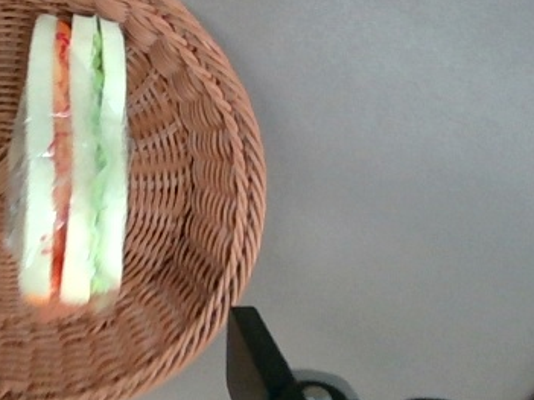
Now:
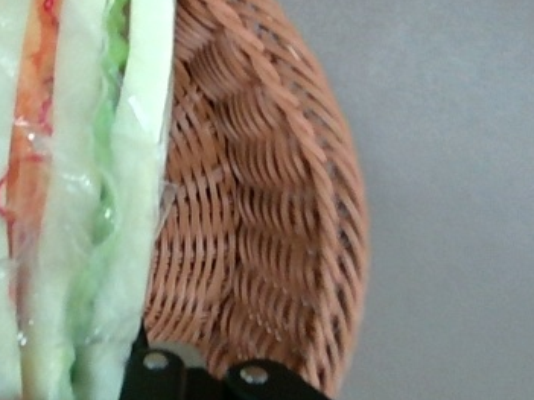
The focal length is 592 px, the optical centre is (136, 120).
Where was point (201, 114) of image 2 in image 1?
[159, 88]
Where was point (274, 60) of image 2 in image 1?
[195, 50]
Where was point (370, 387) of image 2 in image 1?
[295, 272]
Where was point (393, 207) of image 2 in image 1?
[298, 144]
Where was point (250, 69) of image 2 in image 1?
[180, 57]
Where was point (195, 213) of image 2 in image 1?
[160, 155]
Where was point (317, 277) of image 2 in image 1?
[236, 187]
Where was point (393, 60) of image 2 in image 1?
[287, 43]
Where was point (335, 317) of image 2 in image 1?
[249, 211]
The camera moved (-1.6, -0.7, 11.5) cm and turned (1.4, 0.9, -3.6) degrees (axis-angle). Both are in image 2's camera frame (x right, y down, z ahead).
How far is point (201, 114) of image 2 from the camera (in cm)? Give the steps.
Match in image 1: (159, 88)
Lens distortion: small
With the camera's turn undone = (159, 88) rotated by (-1.4, -0.9, 3.6) degrees = (151, 104)
Disparity in x = 151 - 201 = -50 px
Pixels from centre = 151 - 136 = 15 px
Depth = (focal length * move right - pixels from centre * move ahead) / disparity = (592 * (-1.6) - 15 * 11.5) / (-50) = (-947.2 - 172.5) / (-50) = -1119.7 / (-50) = 22.4 cm
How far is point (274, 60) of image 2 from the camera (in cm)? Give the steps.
Match in image 1: (195, 50)
Lens distortion: small
With the camera's turn undone = (195, 50) rotated by (-1.4, -0.9, 3.6) degrees = (189, 68)
Disparity in x = 189 - 274 = -85 px
Pixels from centre = 189 - 136 = 53 px
Depth = (focal length * move right - pixels from centre * move ahead) / disparity = (592 * (-1.6) - 53 * 11.5) / (-85) = (-947.2 - 609.5) / (-85) = -1556.7 / (-85) = 18.3 cm
